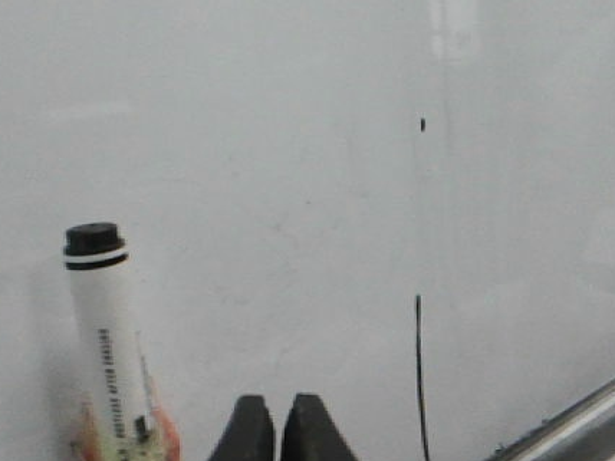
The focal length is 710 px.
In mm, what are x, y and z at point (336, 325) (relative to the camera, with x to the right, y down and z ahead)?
(10, 34, 250)

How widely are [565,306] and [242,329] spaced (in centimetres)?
18.1

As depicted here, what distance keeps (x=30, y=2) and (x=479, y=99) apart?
17.4 centimetres

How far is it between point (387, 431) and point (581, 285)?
0.133 m

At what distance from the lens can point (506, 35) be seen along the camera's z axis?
11.39 inches

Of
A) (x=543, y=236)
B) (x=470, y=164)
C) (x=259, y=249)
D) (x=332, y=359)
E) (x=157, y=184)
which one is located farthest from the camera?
(x=543, y=236)

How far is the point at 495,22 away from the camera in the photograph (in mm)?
284

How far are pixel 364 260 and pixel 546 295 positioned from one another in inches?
4.57

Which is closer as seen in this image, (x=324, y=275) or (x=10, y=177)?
(x=10, y=177)

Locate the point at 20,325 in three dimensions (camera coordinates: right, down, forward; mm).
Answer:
(-74, 25, 181)

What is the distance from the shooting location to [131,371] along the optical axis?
0.175 meters

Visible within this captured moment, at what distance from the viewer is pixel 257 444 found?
0.093m

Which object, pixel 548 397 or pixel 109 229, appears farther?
pixel 548 397

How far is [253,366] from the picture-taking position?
0.752ft

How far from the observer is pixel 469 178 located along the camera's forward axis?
28.5cm

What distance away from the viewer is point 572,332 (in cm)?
34.5

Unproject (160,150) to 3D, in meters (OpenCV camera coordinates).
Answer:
(-0.042, -0.023, 0.201)

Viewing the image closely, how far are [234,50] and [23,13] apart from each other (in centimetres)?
6.2

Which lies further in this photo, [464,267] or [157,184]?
[464,267]

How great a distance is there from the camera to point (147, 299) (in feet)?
0.667

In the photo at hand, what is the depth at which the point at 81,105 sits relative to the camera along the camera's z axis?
0.186m

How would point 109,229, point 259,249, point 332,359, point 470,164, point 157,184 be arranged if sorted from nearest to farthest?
point 109,229
point 157,184
point 259,249
point 332,359
point 470,164
